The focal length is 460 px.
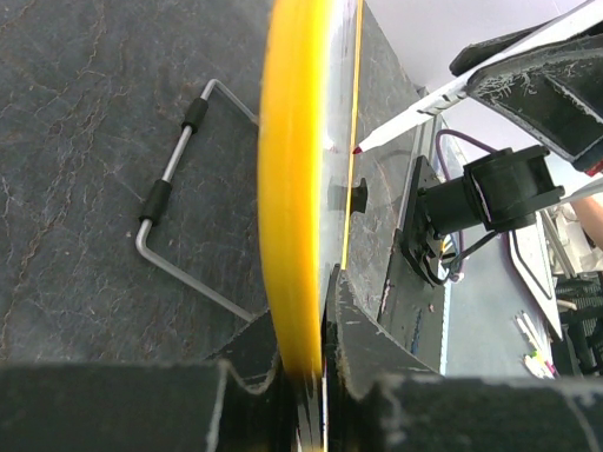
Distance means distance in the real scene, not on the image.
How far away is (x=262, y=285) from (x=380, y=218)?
0.217 metres

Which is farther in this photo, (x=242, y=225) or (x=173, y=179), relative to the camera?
(x=242, y=225)

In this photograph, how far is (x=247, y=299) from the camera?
295 millimetres

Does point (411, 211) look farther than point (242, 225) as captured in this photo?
Yes

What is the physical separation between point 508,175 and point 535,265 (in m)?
0.615

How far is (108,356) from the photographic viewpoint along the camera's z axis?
0.701ft

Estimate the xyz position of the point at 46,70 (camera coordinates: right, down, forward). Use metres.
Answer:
(-0.127, -0.078, 0.232)

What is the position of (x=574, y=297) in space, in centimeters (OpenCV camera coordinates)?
(176.7, 46.2, 291.1)

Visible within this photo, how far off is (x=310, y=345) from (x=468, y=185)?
0.494 m

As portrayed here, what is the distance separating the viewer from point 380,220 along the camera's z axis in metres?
0.487

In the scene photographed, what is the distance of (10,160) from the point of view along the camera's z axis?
20.6 cm

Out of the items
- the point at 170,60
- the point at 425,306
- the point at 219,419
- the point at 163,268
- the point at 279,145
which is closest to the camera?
the point at 219,419

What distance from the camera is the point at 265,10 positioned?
0.427 m

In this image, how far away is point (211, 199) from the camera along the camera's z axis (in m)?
0.296

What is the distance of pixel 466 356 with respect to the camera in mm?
561

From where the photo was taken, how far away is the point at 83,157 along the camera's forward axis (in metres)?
0.234

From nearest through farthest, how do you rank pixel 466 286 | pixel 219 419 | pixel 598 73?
pixel 219 419, pixel 598 73, pixel 466 286

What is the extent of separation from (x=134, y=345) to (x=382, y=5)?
0.657m

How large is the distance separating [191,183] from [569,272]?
1545 millimetres

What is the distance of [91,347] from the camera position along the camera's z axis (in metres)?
0.208

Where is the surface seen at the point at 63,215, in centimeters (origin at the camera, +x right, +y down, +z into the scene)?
(-11.0, -0.5, 21.7)

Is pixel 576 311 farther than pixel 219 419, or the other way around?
pixel 576 311

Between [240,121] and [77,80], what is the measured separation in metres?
0.125
